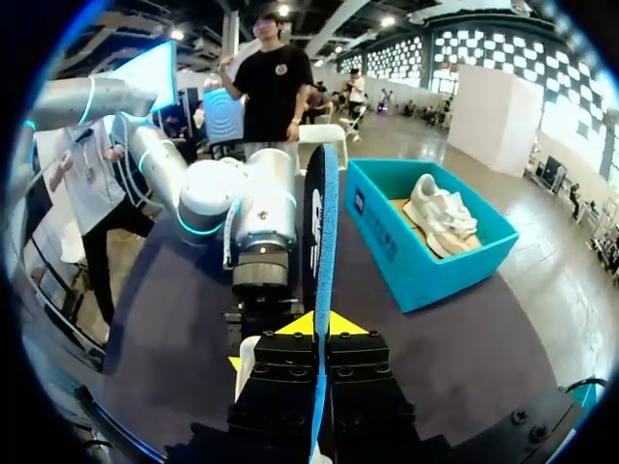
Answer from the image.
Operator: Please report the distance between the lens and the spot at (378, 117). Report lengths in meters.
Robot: About 5.74 m.
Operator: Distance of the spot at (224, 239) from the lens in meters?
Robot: About 0.29 m.
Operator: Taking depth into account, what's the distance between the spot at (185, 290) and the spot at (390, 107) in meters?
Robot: About 7.53 m.
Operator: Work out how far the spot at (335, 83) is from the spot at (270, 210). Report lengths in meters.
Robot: About 7.28 m.
